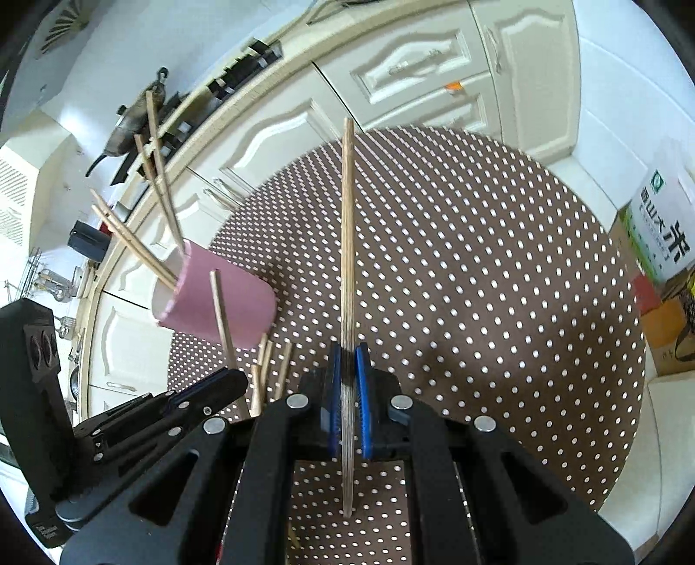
- Tell me the distance from the viewpoint to the spot at column 457, row 112. (Unit: m)
- 0.574m
- Tell me the distance from the viewpoint to the spot at column 299, row 311. (Unit: m)
- 0.250m
- Tell me the distance from the viewpoint to the spot at column 541, row 116. (Unit: m)
- 0.575m
- Tell me the distance from the viewpoint to the spot at column 298, row 300. (Unit: m)
- 0.255m
- Tell me the distance from the viewpoint to the spot at column 354, row 86. (Unit: m)
- 0.484m
- Tell me the distance from the viewpoint to the spot at column 230, row 177. (Unit: m)
- 0.625m
